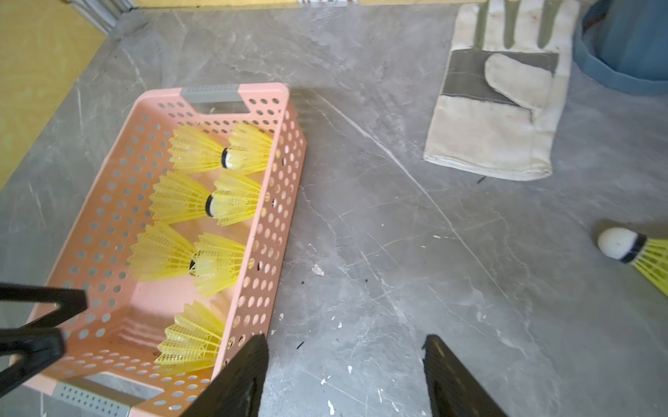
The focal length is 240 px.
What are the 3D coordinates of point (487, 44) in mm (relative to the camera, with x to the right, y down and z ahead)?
(201, -201, 316)

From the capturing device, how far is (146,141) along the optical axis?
0.32 m

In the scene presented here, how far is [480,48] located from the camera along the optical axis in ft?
1.03

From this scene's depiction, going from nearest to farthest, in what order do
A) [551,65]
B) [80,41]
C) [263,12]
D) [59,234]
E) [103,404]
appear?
[103,404] < [551,65] < [59,234] < [263,12] < [80,41]

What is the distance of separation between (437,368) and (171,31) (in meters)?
0.68

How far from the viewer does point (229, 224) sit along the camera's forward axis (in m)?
0.32

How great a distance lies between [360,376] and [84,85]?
0.71 m

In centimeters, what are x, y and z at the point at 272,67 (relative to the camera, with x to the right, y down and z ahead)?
(-10.0, -21.6, 40.4)

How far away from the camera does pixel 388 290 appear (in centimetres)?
24.9

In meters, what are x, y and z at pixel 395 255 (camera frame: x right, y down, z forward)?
(0.067, 0.047, 0.259)

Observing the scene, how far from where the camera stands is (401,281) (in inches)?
9.84

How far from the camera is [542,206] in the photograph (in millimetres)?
243

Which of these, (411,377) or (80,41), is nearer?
(411,377)

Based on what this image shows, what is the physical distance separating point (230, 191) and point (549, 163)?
1.114 ft

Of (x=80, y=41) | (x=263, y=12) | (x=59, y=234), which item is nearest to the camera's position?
(x=59, y=234)

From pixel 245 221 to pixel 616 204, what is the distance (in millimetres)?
394

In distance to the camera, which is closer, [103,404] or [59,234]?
[103,404]

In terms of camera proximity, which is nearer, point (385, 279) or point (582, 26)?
point (385, 279)

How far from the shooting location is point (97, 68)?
0.52 metres

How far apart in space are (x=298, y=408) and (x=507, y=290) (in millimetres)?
225

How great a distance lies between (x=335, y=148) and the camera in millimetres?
322

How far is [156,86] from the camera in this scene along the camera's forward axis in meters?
0.46

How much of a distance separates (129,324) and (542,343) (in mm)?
443
